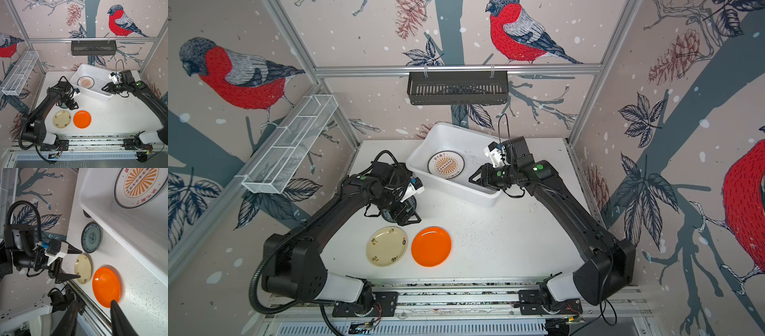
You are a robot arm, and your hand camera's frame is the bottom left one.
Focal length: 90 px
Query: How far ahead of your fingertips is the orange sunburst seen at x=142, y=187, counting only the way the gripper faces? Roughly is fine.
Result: 12 inches
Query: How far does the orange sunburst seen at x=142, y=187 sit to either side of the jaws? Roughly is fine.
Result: 6 inches right
